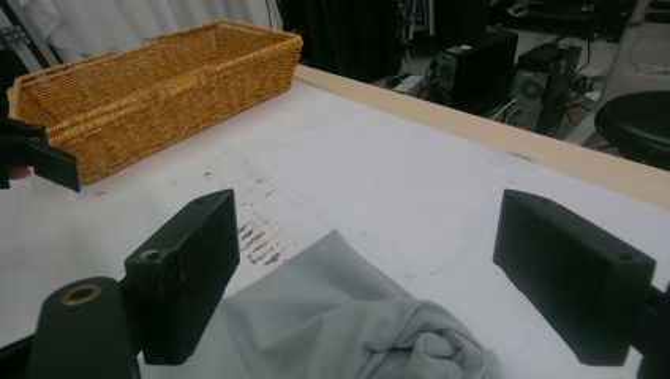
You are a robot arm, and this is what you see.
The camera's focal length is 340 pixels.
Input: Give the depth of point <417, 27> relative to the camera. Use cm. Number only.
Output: 235.0
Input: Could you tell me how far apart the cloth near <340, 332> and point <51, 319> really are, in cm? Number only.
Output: 15.8
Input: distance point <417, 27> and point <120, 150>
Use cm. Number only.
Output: 233.5
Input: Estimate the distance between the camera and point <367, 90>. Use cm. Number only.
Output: 59.0
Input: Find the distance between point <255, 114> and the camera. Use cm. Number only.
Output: 54.5
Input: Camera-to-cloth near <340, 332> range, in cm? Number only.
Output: 18.9
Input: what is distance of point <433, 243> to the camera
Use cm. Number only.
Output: 29.6
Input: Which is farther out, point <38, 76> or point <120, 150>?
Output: point <38, 76>
